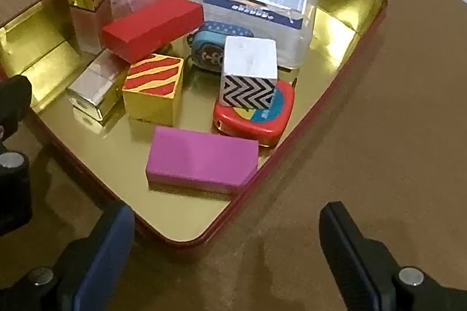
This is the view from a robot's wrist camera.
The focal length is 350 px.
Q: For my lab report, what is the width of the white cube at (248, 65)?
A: 3.0cm.
